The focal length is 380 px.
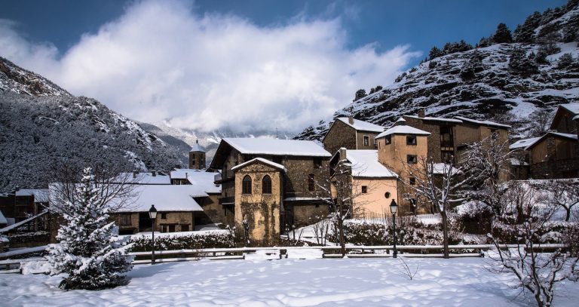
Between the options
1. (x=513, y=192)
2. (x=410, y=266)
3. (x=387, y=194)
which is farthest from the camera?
(x=387, y=194)

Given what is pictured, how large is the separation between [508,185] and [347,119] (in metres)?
26.5

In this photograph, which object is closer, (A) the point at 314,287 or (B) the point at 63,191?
(A) the point at 314,287

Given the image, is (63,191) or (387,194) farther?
(387,194)

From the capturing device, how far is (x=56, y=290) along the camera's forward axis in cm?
1269

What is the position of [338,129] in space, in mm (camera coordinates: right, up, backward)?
(7075, 3510, -54594)

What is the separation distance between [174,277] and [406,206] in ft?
96.0

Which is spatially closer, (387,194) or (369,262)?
(369,262)

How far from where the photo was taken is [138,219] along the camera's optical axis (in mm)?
40156

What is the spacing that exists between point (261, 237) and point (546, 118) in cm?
6360

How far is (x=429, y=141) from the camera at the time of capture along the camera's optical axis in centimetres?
4925

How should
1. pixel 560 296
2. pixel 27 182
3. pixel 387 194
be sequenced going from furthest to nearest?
pixel 27 182
pixel 387 194
pixel 560 296

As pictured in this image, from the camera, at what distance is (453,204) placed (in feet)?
123

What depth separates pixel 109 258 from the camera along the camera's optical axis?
13.2 m

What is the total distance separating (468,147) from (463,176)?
703 centimetres

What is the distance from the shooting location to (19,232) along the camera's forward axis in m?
48.9

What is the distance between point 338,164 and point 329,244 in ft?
37.3

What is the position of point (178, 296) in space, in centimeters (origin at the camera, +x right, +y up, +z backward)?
(-341, -439, -1149)

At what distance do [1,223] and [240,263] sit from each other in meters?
45.7

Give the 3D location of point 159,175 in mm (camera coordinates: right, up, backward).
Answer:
(-25734, -4326, -74250)

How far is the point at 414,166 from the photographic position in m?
39.4

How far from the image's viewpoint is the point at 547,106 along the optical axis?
248 ft

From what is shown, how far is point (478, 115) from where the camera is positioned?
3125 inches
